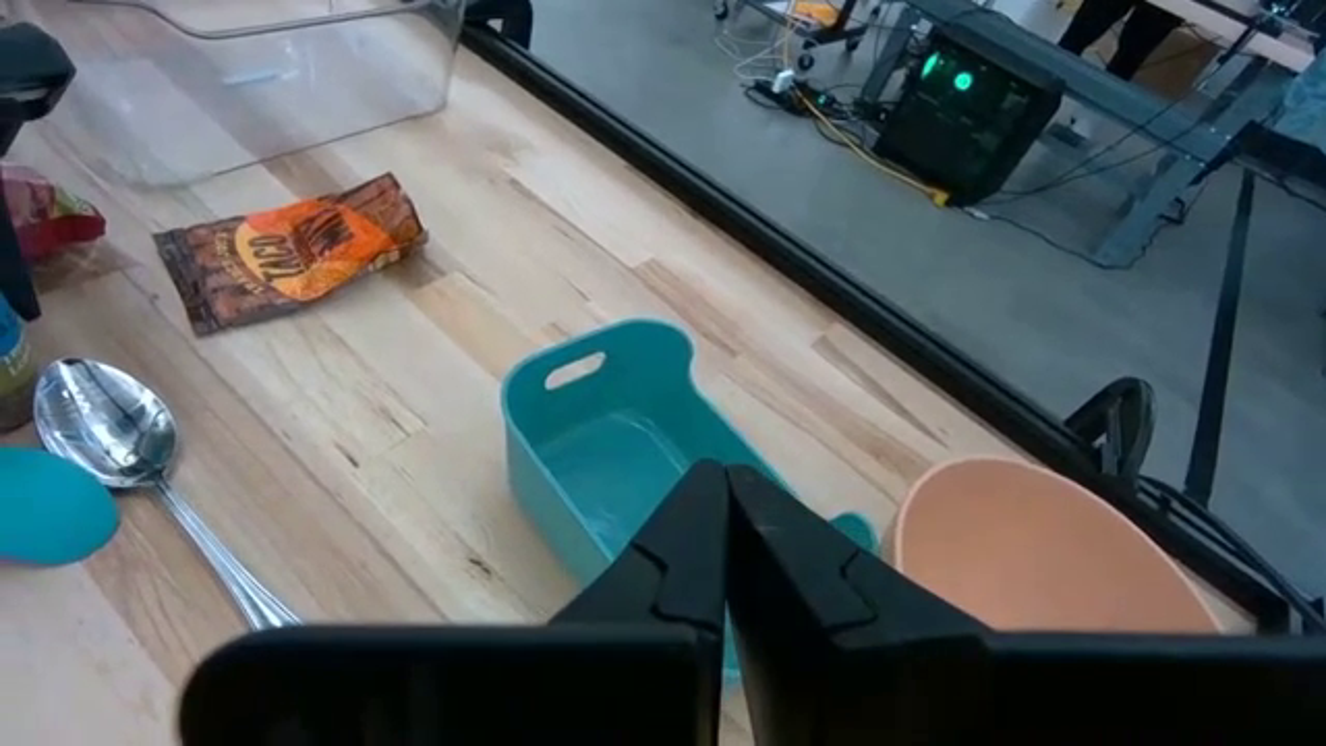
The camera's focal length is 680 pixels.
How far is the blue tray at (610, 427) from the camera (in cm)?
32.7
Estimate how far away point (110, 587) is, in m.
0.239
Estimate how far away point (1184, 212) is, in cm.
346.1
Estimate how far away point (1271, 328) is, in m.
2.826
